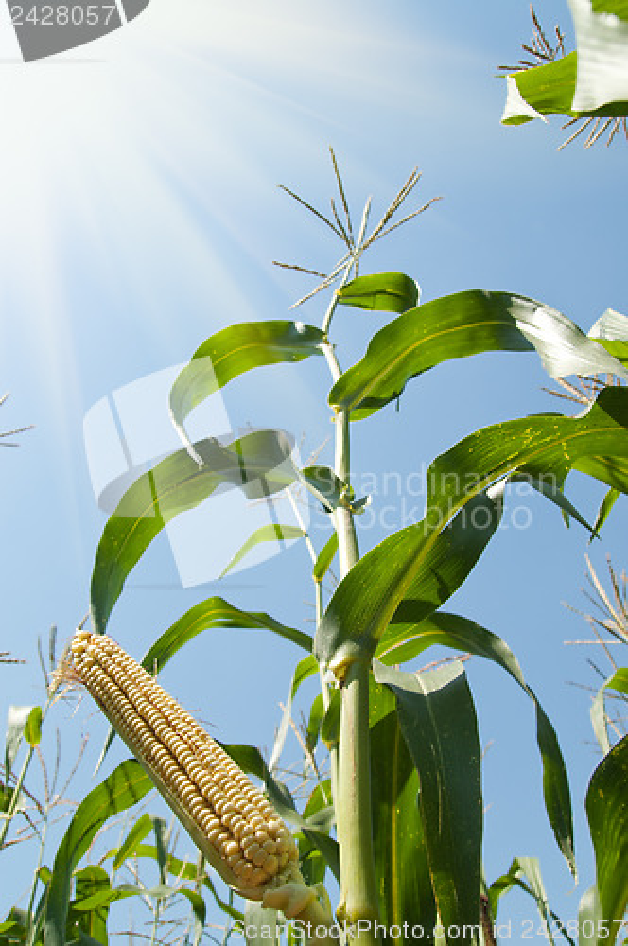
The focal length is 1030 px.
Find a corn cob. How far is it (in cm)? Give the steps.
Location: (190, 772)
Edges: (78, 632), (299, 888)
Span in the image = √((299 - 78)² + (888 - 632)²) = 338 px
Physical span ≈ 18.5 cm
Depth = focal length · physical span / span in the image = 1030 · 18.5 / 338 = 56.4 cm
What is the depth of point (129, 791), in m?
0.812
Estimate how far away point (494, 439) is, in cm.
68.9
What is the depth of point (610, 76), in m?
0.517
